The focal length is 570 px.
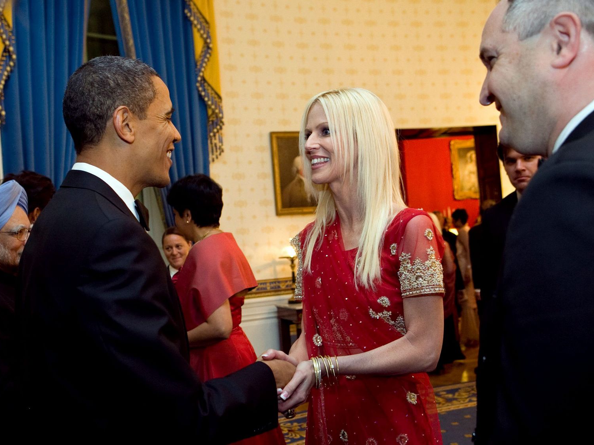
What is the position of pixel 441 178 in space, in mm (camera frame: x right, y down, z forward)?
(2019, -621, 7998)

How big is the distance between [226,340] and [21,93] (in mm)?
3977

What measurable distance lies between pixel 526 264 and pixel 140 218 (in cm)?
118

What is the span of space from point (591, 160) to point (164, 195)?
5.71 meters

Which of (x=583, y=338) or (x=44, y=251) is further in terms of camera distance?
(x=44, y=251)

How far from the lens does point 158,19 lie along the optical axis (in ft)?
21.1

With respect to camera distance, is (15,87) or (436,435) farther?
(15,87)

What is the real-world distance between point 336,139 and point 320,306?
65 cm

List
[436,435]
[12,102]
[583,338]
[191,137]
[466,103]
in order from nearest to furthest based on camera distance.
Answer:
[583,338]
[436,435]
[12,102]
[191,137]
[466,103]

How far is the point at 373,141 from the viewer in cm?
216

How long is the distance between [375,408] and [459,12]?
293 inches

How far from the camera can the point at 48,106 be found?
5.80 m

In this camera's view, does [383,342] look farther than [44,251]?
Yes

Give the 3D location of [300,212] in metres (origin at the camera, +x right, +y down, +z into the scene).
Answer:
(0.05, -0.13, 7.17)

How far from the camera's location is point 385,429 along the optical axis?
1.99 meters

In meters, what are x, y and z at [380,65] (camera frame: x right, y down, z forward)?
(1.12, -2.12, 7.68)

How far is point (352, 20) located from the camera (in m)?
7.55

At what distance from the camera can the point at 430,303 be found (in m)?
1.95

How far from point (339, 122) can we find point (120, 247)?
3.49 feet

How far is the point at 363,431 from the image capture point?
2.02 meters

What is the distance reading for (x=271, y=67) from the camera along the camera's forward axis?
281 inches

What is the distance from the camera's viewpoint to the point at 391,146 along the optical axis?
2205mm

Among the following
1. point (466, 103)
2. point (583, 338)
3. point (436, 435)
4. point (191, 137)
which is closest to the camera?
point (583, 338)
